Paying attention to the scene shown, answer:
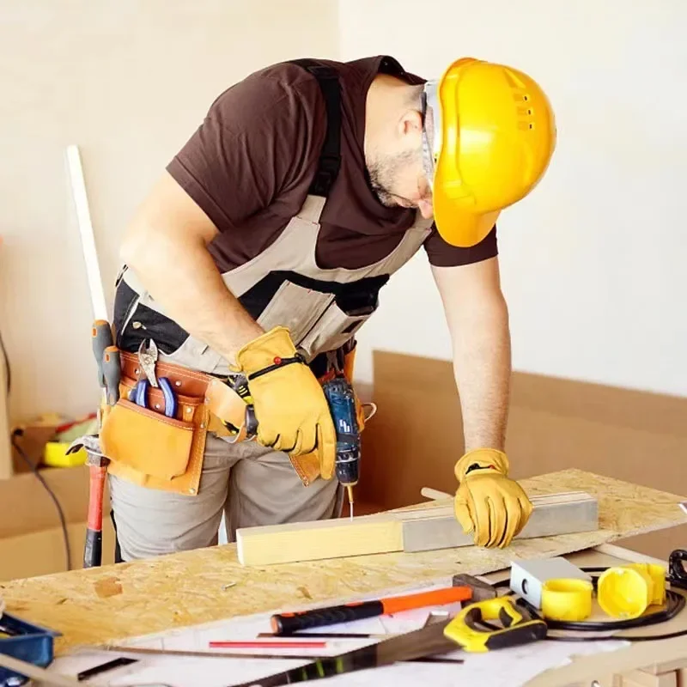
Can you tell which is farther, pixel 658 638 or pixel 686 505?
pixel 686 505

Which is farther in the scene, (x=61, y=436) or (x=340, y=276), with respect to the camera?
(x=61, y=436)

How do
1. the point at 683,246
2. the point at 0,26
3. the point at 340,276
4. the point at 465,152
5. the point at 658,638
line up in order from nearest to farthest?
the point at 658,638, the point at 465,152, the point at 340,276, the point at 683,246, the point at 0,26

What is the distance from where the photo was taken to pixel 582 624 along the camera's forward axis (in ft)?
4.52

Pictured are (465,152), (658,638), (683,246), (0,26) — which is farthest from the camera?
(0,26)

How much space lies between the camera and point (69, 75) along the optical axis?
3.55m

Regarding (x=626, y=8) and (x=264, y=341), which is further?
(x=626, y=8)

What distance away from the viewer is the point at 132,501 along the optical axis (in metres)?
2.04

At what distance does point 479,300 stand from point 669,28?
3.83 feet

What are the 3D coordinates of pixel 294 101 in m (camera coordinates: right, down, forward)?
(-0.09, -0.43, 1.72)

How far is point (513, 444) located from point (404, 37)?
1667mm

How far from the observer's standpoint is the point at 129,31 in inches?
144

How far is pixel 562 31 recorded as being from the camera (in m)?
3.10

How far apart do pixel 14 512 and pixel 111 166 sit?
1.32 m

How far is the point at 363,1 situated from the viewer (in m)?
4.04

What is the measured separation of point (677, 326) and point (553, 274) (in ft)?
1.67

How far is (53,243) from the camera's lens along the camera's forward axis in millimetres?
3572

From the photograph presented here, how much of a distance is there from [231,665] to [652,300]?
6.65ft

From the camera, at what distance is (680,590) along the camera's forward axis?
153 centimetres

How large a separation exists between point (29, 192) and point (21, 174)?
70 millimetres

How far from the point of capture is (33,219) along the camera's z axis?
3.52 meters

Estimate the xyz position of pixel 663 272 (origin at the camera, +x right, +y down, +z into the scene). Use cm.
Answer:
(95, -21, 288)

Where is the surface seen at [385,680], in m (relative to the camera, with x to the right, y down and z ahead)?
(0.05, 0.43, 1.25)
